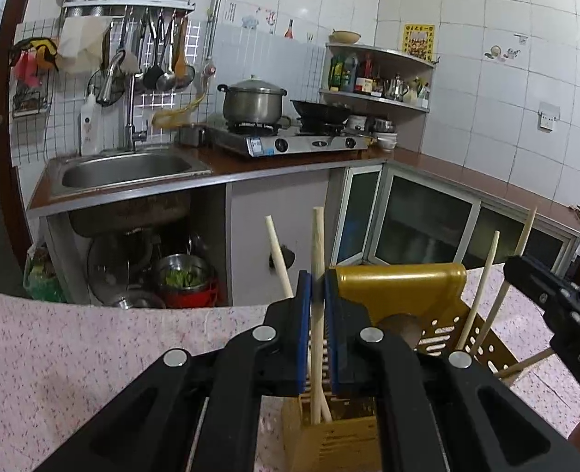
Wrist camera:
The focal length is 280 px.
Question: What's the depth to the spot at pixel (495,79)?
a: 424 mm
b: 1219 mm
c: 250 mm
d: 719 mm
Answer: b: 1219 mm

Question: Could you estimate how far the yellow utensil holder at (335,442) is from the camera?
a: 67 mm
b: 129 mm
Answer: b: 129 mm

Question: How far away from the viewer does the raised yellow back panel at (400,289) sit?
a: 173 mm
b: 299 mm
Answer: a: 173 mm

Question: Which of these is closer to the viewer: the wooden utensil handle at (317,266) or the spot at pixel (198,94)?
a: the spot at pixel (198,94)
b: the wooden utensil handle at (317,266)
Answer: b: the wooden utensil handle at (317,266)

Question: Depth estimate for the spot at pixel (384,136), please.
a: 2469 mm
b: 1197 mm
c: 1719 mm
d: 833 mm
Answer: c: 1719 mm

Question: Estimate the camera's range to the spot at pixel (399,69).
a: 2509 mm
b: 1599 mm
c: 1019 mm
d: 3938 mm
Answer: b: 1599 mm

Question: Please tell me the depth of the spot at pixel (436,152) as seen from the camera.
a: 1693 mm
b: 833 mm
Answer: a: 1693 mm

Question: Quick one: depth of the spot at pixel (132,115)?
a: 1475 mm
b: 923 mm
c: 578 mm
Answer: b: 923 mm

